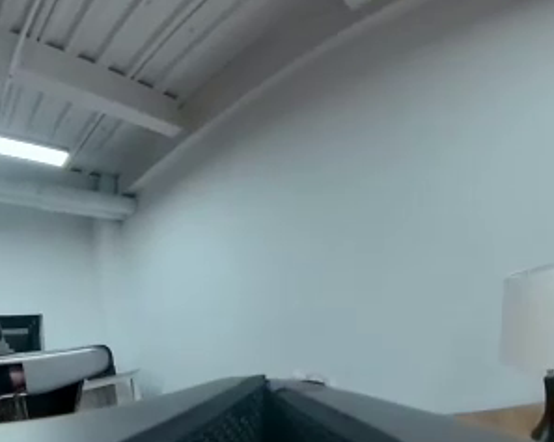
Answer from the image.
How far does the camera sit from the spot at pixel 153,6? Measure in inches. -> 56.6 in
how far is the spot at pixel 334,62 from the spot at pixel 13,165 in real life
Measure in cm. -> 333.8 cm
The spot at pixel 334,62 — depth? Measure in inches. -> 63.4 in
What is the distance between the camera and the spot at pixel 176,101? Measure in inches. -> 90.4 in
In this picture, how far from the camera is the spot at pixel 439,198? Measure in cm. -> 120.2 cm
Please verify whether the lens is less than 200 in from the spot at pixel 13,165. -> Yes
